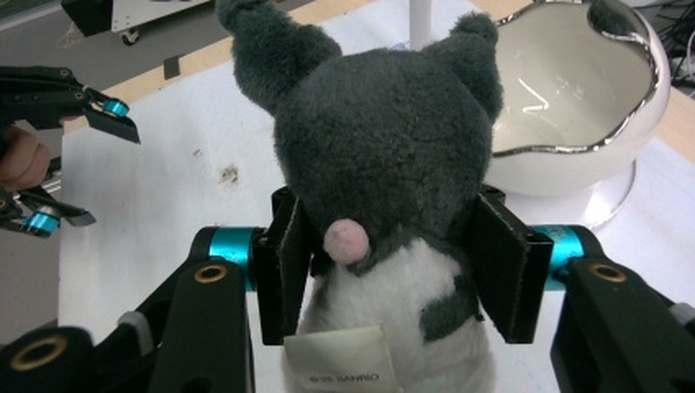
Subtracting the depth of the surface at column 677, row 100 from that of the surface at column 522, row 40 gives -45 mm.
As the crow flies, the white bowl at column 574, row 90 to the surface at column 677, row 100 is 129 mm.
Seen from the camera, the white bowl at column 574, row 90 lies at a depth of 258 mm.
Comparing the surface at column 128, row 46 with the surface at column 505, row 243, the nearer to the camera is the surface at column 505, row 243.
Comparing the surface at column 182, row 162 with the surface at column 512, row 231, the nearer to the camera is the surface at column 512, row 231.
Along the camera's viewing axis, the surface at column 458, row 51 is 92 mm out.
